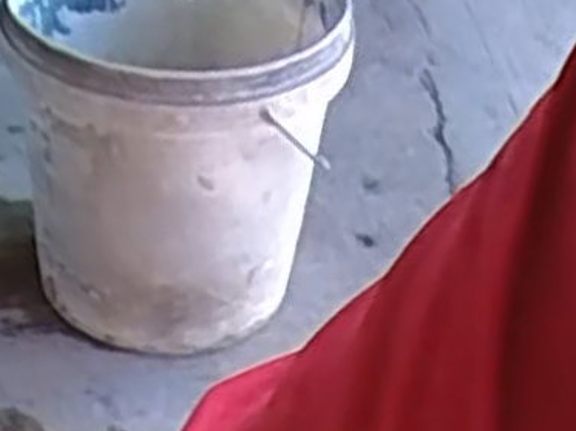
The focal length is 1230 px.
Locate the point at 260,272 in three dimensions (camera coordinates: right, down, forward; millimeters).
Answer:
(-26, 53, 1132)

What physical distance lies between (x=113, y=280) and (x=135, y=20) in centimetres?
26.7

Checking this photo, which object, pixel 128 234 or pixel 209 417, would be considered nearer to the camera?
pixel 209 417

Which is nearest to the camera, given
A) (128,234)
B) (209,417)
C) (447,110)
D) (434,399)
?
(434,399)

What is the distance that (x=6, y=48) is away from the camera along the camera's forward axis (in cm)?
97.7

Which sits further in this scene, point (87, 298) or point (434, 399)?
point (87, 298)

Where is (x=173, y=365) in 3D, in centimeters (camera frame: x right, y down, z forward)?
(-10.6, 13.9, 113.4)

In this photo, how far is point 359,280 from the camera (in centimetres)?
133.4

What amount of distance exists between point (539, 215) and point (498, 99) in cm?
131.2

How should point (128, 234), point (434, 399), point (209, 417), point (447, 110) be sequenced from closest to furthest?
1. point (434, 399)
2. point (209, 417)
3. point (128, 234)
4. point (447, 110)

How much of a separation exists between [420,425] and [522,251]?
4.9 cm

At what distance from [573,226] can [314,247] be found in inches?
40.86

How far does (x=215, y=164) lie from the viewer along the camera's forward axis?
1.018 meters

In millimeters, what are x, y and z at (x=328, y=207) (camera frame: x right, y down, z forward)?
(44, -8, 1368)

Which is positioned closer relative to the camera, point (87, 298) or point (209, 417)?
point (209, 417)

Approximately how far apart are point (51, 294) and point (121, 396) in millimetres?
133

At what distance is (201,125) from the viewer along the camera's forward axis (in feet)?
3.212

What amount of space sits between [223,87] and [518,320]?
27.30 inches

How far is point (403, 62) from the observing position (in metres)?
1.635

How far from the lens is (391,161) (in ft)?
4.694

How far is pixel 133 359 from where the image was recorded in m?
1.131

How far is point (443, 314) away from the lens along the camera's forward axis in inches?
11.98

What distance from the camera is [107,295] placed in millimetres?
1112
